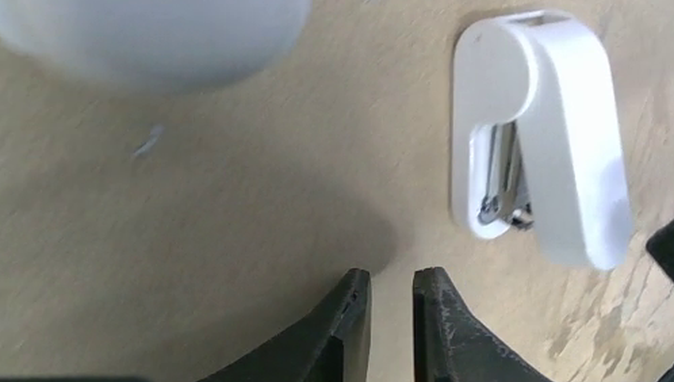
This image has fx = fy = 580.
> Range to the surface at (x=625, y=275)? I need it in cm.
26
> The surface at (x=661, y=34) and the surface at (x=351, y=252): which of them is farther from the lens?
surface at (x=661, y=34)
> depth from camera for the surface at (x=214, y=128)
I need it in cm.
12
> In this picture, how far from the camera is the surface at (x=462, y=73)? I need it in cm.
15
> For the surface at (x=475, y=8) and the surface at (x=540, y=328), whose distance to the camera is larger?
surface at (x=540, y=328)
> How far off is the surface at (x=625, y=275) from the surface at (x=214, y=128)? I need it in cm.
22
